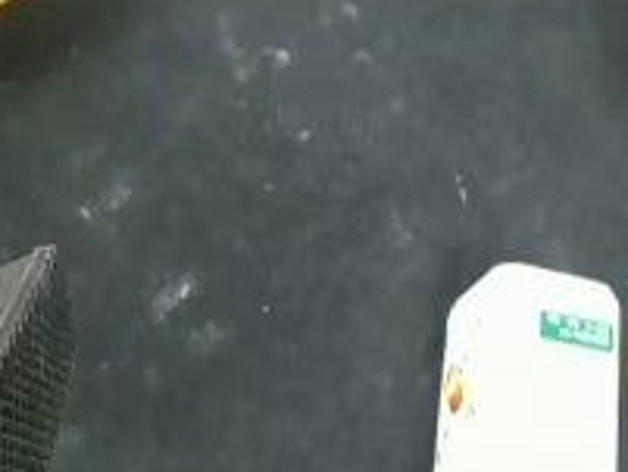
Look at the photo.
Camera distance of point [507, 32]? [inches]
14.7 in

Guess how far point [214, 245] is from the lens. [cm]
31.0 cm

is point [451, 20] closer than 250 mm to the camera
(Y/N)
N

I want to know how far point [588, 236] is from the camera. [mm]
349 mm

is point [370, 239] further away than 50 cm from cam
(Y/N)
N

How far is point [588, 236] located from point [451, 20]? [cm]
9.2 cm

